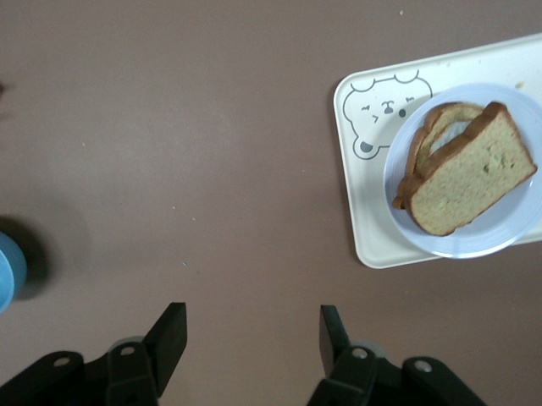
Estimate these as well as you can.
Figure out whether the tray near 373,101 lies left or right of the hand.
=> Right
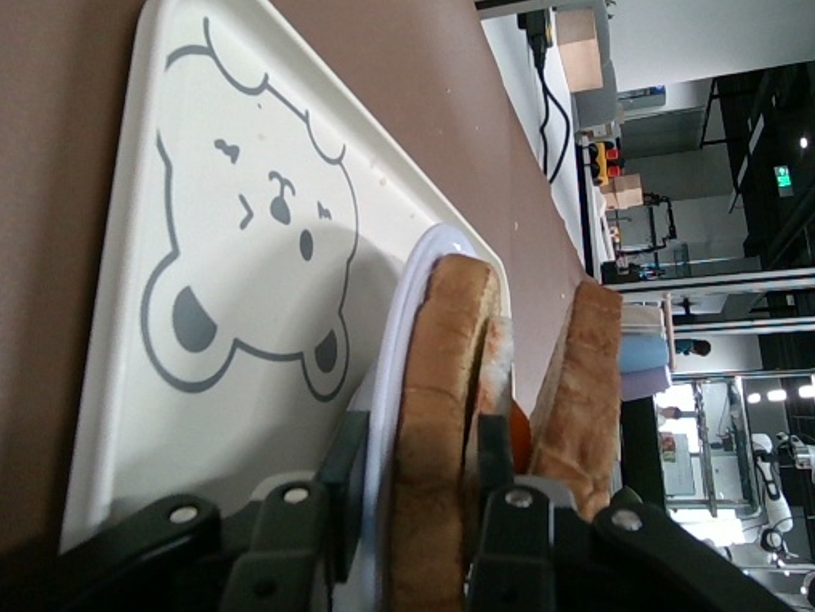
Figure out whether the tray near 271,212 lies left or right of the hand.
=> Left
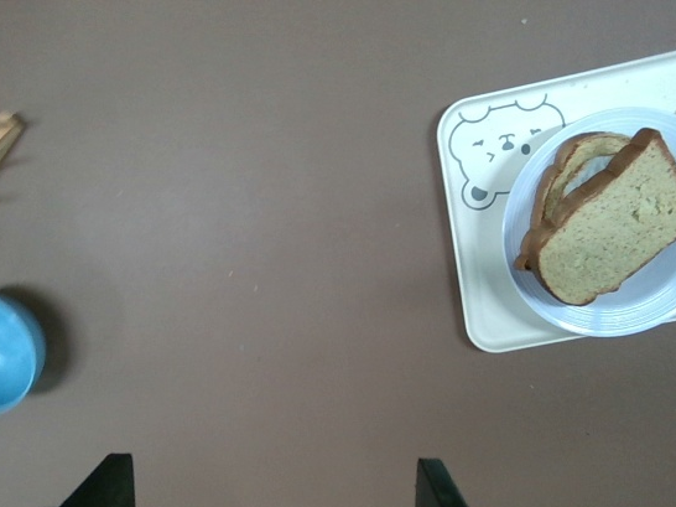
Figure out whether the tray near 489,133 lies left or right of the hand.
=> Right
